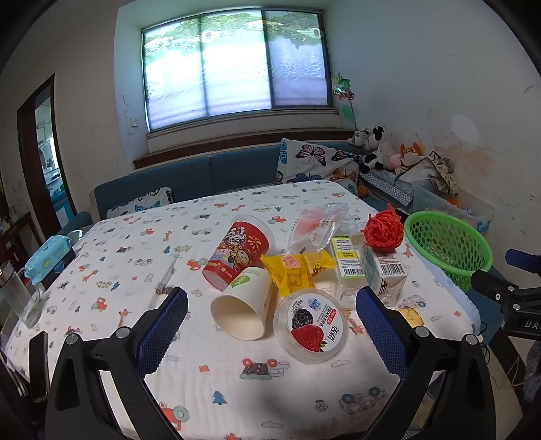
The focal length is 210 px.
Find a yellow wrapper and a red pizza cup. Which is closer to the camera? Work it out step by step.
Yellow wrapper: pixel (291, 272), depth ≈ 28.9 cm
Red pizza cup: pixel (249, 239), depth ≈ 33.0 cm
Comparison: 28.9 < 33.0
Answer: yellow wrapper
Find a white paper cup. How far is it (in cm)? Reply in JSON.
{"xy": [239, 309], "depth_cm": 26.0}
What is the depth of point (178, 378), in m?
0.190
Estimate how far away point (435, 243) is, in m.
0.486
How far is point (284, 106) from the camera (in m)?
1.948
